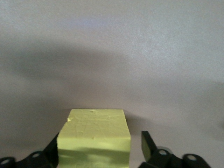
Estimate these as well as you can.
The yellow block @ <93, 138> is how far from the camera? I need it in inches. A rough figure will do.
4 inches.
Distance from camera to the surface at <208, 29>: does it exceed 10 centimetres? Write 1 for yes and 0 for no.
1
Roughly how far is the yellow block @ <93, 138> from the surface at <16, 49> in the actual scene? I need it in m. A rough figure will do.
0.12 metres.
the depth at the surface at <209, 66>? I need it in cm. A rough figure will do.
16 centimetres.
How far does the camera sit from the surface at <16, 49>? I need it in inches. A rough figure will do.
6 inches.
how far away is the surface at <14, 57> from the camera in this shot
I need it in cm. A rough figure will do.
15 centimetres.
